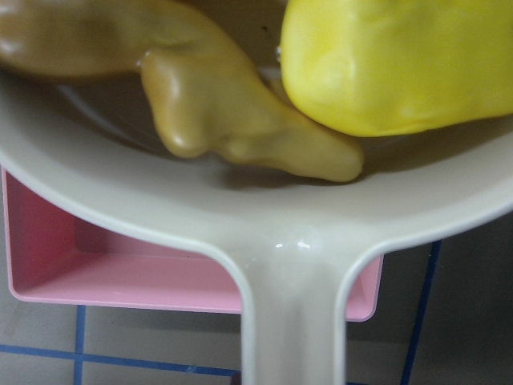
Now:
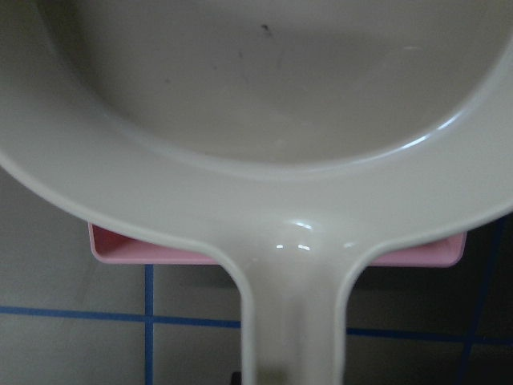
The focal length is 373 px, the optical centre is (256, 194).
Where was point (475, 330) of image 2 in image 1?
[406, 383]
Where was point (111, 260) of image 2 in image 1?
[31, 298]
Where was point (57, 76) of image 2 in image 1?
out of view
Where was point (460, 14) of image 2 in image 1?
hidden
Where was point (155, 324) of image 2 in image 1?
[85, 362]
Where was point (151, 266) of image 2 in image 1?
[84, 307]
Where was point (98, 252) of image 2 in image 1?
[16, 289]
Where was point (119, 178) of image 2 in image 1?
out of view
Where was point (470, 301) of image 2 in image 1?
[401, 352]
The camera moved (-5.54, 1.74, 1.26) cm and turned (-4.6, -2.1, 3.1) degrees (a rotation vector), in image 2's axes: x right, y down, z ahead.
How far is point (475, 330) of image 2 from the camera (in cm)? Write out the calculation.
Same point in image 1: (406, 383)
Lens distortion: small
Without the rotation = (406, 383) rotated by (4.6, 2.1, -3.1) degrees = (426, 341)
Parallax in x = 426 − 475 = -49 px
Pixels from centre = 426 − 256 = 170 px
Depth = (focal length × move right − pixels from centre × move ahead) / parallax = (373 × (-5.54) − 170 × 1.26) / (-49) = (-2066.42 − 214.2) / (-49) = -2280.62 / (-49) = 46.5 cm
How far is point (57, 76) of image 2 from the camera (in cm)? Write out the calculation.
Same point in image 1: out of view, so can't triangulate
Depth ≈ 15.8 cm
